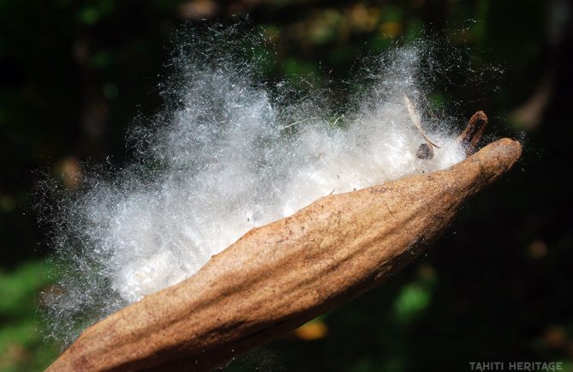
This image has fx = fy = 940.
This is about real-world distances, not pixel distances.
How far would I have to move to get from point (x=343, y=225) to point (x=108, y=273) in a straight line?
Just about 3 inches.
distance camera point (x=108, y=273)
9 inches.
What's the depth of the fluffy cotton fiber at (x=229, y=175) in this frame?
I'd say 10 inches.
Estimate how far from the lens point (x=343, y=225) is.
Looks like 8 inches.
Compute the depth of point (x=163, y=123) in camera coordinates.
About 10 inches from the camera.
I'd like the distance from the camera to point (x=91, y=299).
Roughly 9 inches.
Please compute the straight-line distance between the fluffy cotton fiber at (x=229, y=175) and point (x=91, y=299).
Looks like 2 inches.
